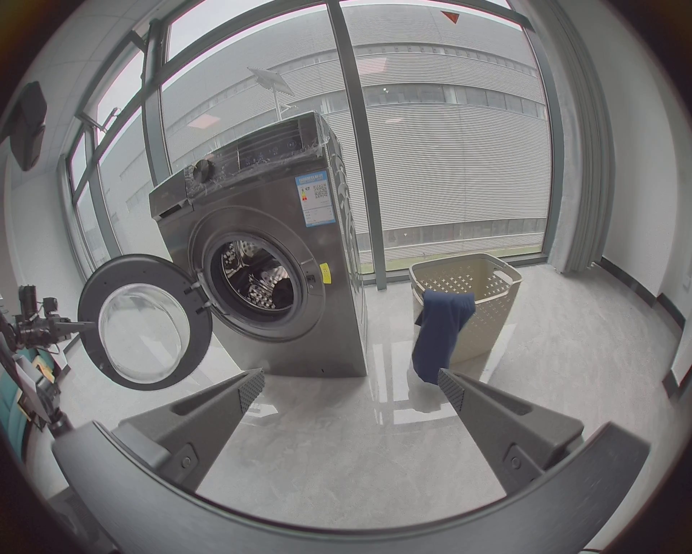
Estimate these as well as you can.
which is deeper the surface at (194, 363) or the surface at (359, 143)
A: the surface at (194, 363)
B: the surface at (359, 143)
B
Give the depth of the surface at (181, 354) relative to the camera.
A: 102.9 centimeters
B: 68.9 centimeters
C: 46.1 centimeters
D: 30.8 centimeters
C
Depth of the surface at (385, 293) from the viewer?
A: 68.2 centimeters
B: 117.1 centimeters
B
Need depth of the surface at (286, 172) from the camera.
A: 19.3 centimeters
B: 34.5 centimeters
B
